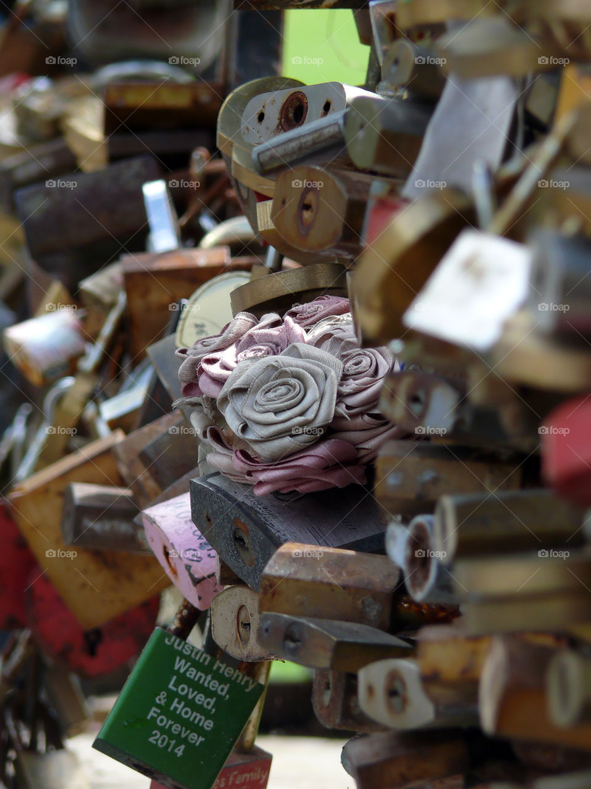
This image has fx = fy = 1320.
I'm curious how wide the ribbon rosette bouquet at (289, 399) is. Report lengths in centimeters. about 7.3 cm
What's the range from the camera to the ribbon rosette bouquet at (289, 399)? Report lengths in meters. about 0.419 m
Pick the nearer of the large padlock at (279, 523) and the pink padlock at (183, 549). the large padlock
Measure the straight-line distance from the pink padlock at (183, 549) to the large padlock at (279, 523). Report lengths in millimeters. about 86 mm
